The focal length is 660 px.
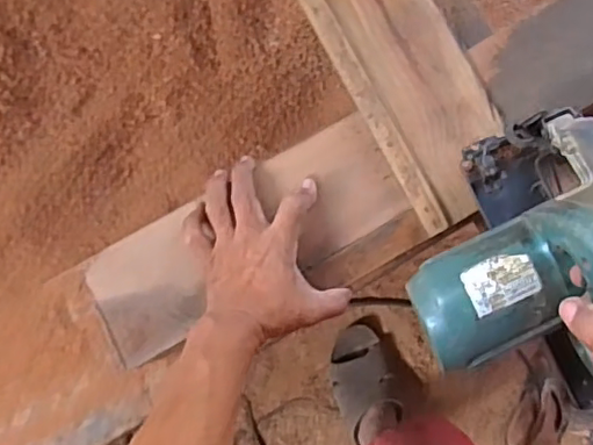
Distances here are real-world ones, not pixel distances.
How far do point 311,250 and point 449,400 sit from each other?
2.451 ft

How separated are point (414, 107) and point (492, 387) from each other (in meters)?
0.809

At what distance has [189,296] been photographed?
679 mm

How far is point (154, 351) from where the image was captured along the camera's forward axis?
2.250ft

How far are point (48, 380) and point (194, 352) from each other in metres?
0.271

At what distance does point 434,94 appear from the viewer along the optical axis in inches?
24.68

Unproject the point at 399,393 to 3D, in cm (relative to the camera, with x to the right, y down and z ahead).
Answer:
(20.4, 31.7, 128.0)

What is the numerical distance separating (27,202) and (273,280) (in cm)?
32.5

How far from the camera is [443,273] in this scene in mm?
487

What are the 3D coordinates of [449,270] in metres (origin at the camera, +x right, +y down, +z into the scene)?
(0.116, 0.035, 0.486)

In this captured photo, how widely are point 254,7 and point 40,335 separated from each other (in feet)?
1.386

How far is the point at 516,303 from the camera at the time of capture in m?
0.461

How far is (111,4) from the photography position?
79.8 centimetres

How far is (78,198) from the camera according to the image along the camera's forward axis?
0.803m

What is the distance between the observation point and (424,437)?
87.0 cm

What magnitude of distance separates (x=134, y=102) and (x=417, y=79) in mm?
337

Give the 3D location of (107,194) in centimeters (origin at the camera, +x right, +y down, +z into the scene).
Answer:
(-19.9, -3.7, 81.0)

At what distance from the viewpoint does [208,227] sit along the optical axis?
0.655 meters
